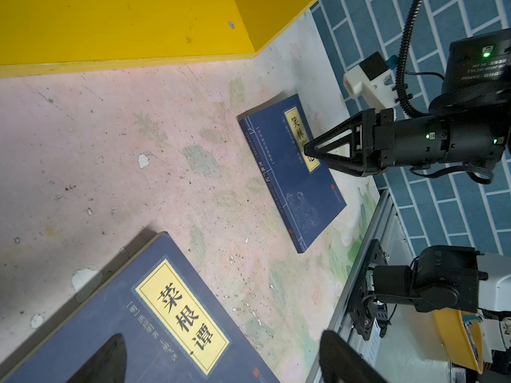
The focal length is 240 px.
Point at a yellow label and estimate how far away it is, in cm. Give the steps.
Location: (164, 292)
Endpoints: (150, 273), (218, 358)
Span in the image = sqrt((218 - 150)^2 + (358 - 273)^2) = 109 px
Physical span ≈ 9.1 cm
Depth = focal length * physical span / span in the image = 240 * 9.1 / 109 = 20.0 cm
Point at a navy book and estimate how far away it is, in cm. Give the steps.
Location: (298, 176)
Endpoints: (267, 107), (322, 231)
Span in the image = sqrt((322 - 267)^2 + (231 - 107)^2) = 136 px
Physical span ≈ 18.6 cm
Depth = focal length * physical span / span in the image = 240 * 18.6 / 136 = 32.8 cm
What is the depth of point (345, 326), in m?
0.374
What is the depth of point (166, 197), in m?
0.215
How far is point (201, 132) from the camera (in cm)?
25.4
